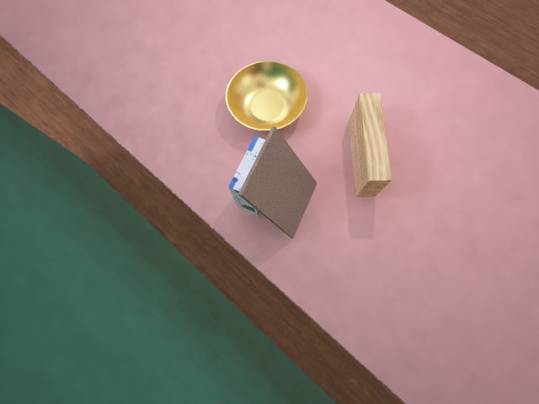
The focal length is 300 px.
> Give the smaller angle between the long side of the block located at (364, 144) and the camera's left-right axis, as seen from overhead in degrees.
90°
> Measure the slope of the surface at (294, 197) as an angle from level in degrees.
60°
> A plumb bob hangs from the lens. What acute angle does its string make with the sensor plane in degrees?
73°
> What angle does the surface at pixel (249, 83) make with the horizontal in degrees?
43°
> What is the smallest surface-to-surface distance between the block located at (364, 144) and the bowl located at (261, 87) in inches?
4.1 inches
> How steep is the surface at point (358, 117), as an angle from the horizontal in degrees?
89°
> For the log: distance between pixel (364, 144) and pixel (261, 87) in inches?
11.8 inches
